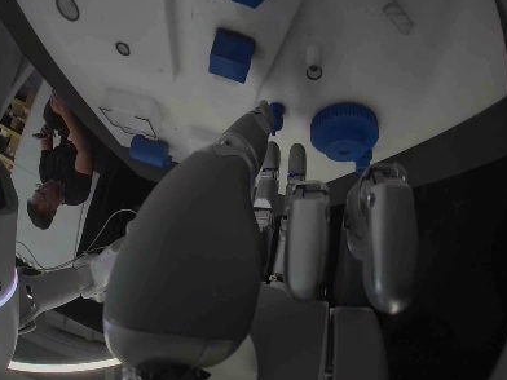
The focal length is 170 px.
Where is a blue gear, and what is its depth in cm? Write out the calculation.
Position in the image: (339, 131)
Opposite edges: (332, 159), (358, 104)
Apparent span = sqrt((358 - 332)**2 + (159 - 104)**2) = 61 px
True span ~ 4.5 cm
Depth = focal length * true span / apparent span = 170 * 4.5 / 61 = 12.5 cm
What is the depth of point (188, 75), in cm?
13.0
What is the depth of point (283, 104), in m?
0.138
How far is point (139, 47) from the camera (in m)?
0.098
